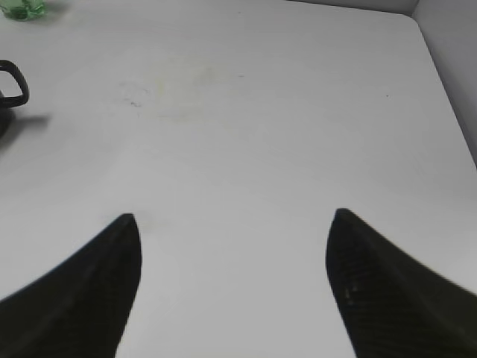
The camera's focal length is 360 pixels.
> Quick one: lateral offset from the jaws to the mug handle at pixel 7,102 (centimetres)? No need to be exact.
left 23 cm
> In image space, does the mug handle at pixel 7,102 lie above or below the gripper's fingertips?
above
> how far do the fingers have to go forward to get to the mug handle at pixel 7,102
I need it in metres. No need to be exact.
0.28 m
